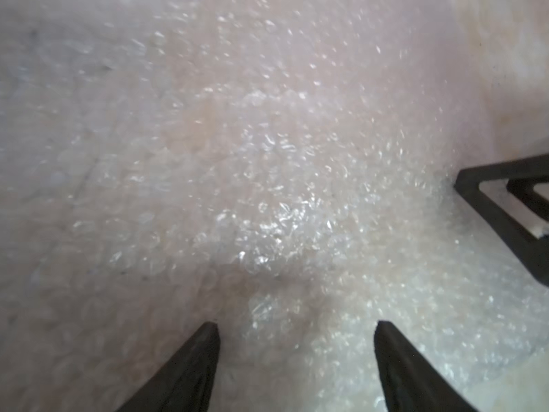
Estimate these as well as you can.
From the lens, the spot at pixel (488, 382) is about 5.6 inches away.
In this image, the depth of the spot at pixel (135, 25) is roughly 4.4 inches.
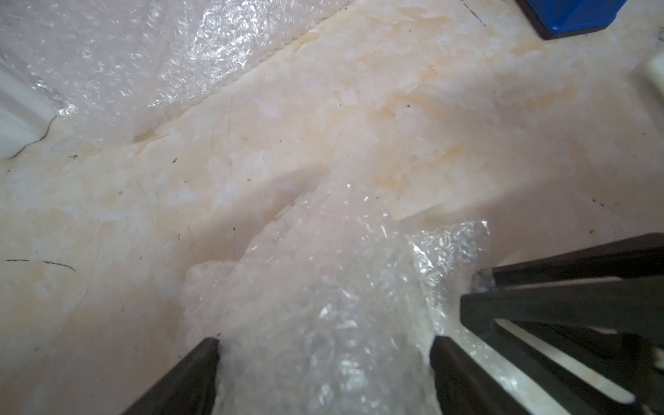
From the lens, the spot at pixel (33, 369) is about 5.3 inches away.
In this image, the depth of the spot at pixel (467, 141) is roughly 7.4 inches.
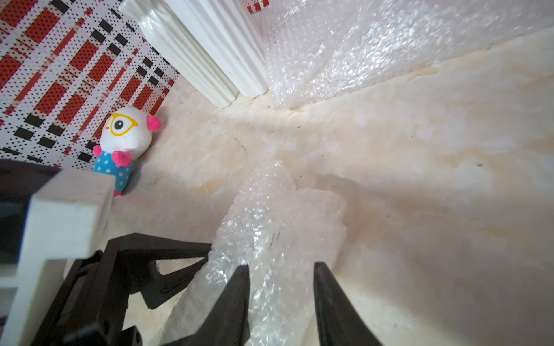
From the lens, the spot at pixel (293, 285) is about 5.4 inches away.
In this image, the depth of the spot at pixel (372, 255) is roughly 6.7 inches.
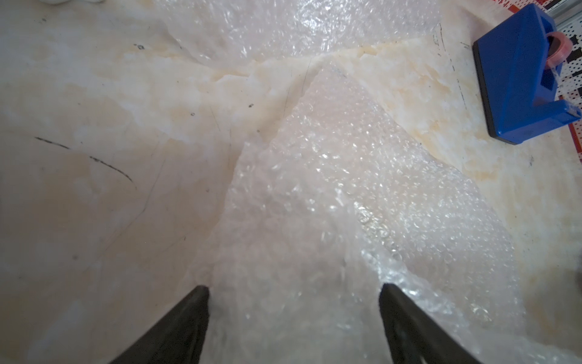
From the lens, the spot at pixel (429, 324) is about 2.7 inches away.
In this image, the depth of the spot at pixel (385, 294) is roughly 3.5 inches.
